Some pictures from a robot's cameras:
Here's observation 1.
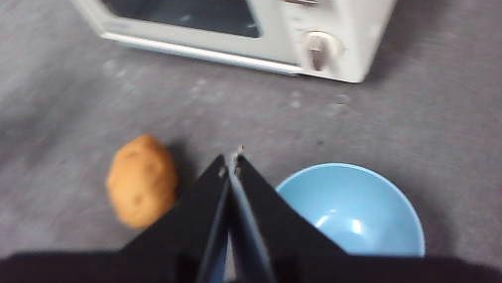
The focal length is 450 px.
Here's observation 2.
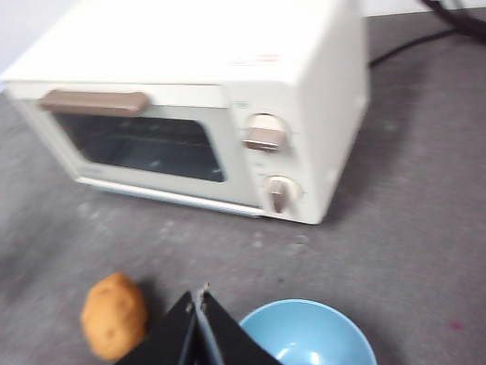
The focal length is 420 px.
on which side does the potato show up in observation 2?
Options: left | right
left
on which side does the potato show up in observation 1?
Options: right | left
left
